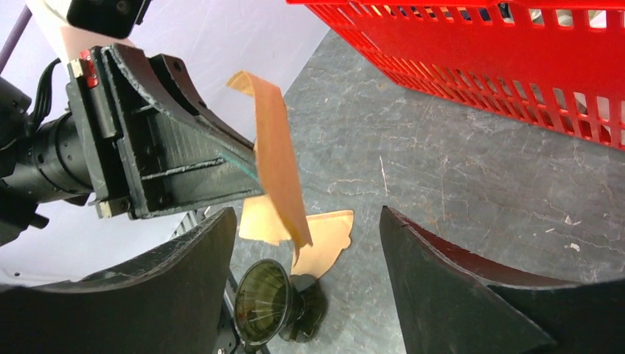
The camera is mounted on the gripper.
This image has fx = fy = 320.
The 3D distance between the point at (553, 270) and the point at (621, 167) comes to 11.3 cm.
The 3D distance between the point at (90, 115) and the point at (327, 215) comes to 36.8 cm.
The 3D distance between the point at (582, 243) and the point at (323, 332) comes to 30.8 cm.
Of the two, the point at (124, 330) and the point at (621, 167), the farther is the point at (621, 167).
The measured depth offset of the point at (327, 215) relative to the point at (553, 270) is 20.8 cm.
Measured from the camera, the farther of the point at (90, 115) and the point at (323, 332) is the point at (323, 332).
